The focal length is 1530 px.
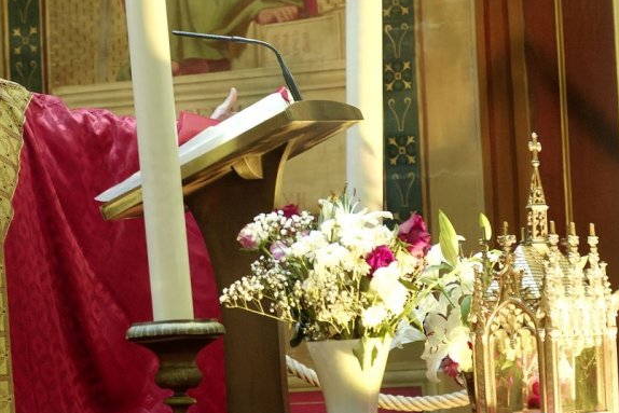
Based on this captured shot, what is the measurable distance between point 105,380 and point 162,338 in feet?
3.78

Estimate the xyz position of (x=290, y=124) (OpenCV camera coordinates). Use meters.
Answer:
(-0.04, -0.15, 2.85)

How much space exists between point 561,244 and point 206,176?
9.31 feet

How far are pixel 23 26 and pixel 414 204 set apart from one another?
5.37ft

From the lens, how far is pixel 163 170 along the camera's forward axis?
2740mm

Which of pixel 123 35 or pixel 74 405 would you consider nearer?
pixel 74 405

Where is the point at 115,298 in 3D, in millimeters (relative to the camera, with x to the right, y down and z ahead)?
(-493, 234, 3886)

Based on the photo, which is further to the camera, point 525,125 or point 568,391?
point 525,125

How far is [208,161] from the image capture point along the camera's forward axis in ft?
9.81

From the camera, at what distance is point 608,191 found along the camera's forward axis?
571cm

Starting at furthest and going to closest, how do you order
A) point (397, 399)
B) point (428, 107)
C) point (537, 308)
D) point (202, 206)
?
1. point (428, 107)
2. point (397, 399)
3. point (202, 206)
4. point (537, 308)

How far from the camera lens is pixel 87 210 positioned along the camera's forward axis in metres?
3.92

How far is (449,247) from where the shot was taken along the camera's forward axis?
2.93 meters

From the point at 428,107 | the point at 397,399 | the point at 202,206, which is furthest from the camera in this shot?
the point at 428,107

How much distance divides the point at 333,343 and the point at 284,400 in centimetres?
46

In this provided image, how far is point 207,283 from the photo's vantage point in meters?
3.89

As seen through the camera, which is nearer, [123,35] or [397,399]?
[397,399]

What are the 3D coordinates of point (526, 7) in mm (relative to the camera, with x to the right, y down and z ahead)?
(807, -744, 5811)

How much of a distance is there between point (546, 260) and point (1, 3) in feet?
11.2

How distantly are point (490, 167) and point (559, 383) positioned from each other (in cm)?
279

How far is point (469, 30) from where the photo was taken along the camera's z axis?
17.6 ft

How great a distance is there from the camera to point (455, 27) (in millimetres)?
5388

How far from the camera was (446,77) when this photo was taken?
5368 millimetres
